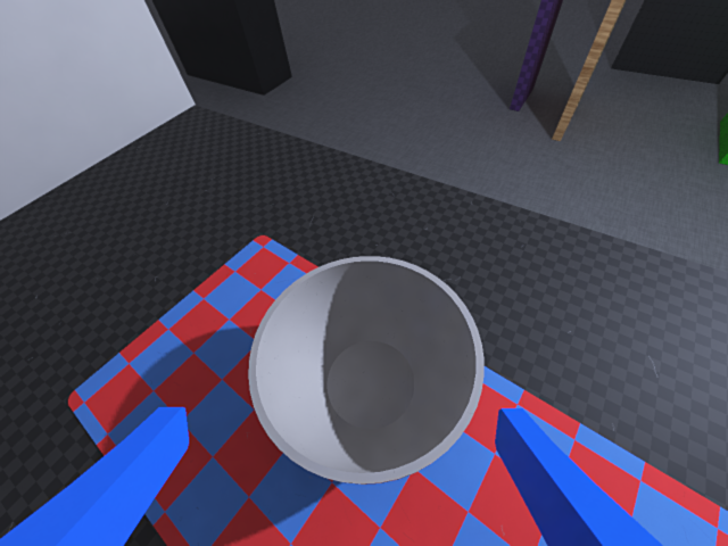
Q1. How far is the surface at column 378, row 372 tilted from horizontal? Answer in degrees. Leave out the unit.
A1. 0

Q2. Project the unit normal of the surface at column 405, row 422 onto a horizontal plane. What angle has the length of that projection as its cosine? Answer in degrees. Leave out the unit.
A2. 46

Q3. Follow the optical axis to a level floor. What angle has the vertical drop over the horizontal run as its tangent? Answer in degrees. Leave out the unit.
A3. 54

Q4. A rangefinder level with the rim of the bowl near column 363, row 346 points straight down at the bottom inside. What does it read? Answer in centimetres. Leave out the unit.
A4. 6

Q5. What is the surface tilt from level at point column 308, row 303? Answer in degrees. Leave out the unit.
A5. 77

